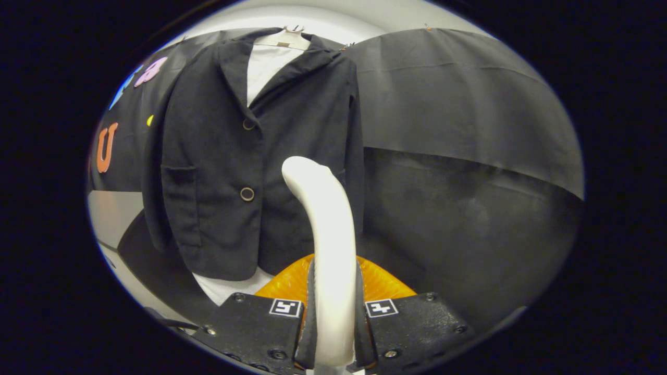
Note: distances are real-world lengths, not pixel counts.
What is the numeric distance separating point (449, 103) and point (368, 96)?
299 millimetres

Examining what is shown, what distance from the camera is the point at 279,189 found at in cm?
23.4

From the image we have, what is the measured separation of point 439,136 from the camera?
35.5 centimetres

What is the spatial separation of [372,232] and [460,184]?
351 mm

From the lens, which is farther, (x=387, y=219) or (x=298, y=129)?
(x=387, y=219)

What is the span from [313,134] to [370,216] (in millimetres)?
408

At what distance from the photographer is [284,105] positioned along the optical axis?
0.720 feet

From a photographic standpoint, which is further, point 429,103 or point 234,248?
point 429,103

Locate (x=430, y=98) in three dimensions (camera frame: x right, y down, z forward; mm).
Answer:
(259, -296, 349)

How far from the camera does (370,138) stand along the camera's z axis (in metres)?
0.520

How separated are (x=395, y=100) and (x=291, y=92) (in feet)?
1.190

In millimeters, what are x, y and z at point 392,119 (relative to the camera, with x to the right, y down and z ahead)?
(166, -246, 453)

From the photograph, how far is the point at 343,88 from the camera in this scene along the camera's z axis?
266mm

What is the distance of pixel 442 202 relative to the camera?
37.9 centimetres

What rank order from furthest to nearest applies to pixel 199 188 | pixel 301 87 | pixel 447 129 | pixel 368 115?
pixel 368 115
pixel 447 129
pixel 301 87
pixel 199 188

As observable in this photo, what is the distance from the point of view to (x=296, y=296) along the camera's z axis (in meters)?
0.076

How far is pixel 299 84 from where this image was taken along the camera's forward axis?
22.1cm

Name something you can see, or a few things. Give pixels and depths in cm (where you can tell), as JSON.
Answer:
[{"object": "dark jacket", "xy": [234, 156], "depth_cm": 19.4}, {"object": "white steamer", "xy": [329, 249], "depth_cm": 10.3}, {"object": "white shirt", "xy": [263, 65]}, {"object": "hanger", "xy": [287, 37]}]
